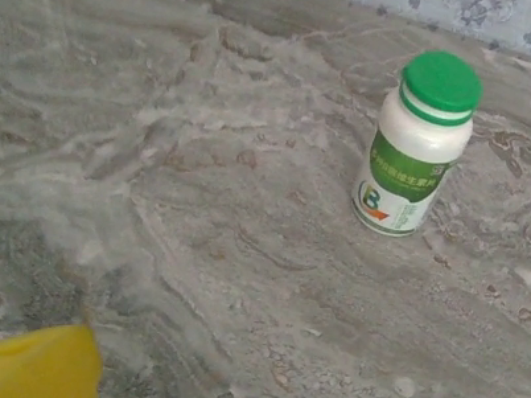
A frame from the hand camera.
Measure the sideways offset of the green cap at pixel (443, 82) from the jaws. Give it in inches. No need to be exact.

right by 2

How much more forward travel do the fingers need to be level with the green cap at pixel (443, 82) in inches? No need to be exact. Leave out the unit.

7

